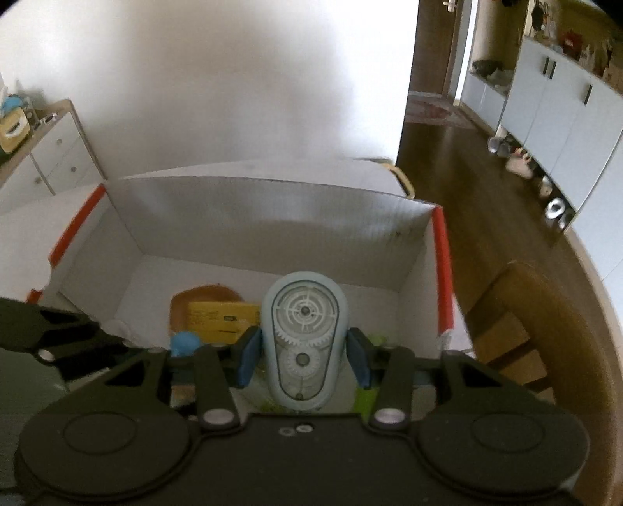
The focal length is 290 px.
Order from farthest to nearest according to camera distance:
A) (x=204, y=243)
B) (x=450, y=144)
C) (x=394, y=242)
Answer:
(x=450, y=144), (x=204, y=243), (x=394, y=242)

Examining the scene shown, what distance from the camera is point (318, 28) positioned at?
2.245 ft

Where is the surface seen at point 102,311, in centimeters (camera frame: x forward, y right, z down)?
(22.4, -19.1, 4.4)

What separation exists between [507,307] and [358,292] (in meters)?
0.196

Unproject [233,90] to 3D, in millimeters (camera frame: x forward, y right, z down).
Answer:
(843, -245, -601)

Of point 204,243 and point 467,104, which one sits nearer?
point 204,243

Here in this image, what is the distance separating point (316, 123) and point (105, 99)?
0.824m

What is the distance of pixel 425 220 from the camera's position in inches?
7.00

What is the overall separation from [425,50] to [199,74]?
2188 mm

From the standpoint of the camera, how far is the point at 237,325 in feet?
0.631

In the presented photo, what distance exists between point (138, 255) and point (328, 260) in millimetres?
202

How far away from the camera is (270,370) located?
135mm

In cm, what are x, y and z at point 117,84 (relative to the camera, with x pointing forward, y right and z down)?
(72.1, -67.2, -64.8)

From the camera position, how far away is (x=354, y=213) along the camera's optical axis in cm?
19.0

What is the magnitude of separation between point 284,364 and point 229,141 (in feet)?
3.474

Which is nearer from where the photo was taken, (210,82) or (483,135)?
(210,82)

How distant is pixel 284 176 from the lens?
1.160 feet

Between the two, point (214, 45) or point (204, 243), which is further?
point (214, 45)

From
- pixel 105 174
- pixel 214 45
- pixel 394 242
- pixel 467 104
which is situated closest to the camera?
pixel 394 242

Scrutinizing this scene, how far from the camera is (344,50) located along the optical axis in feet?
2.461

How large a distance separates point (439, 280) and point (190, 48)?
3.283ft

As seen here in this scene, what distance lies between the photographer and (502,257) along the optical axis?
1183mm

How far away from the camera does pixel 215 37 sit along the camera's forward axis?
67.6 centimetres
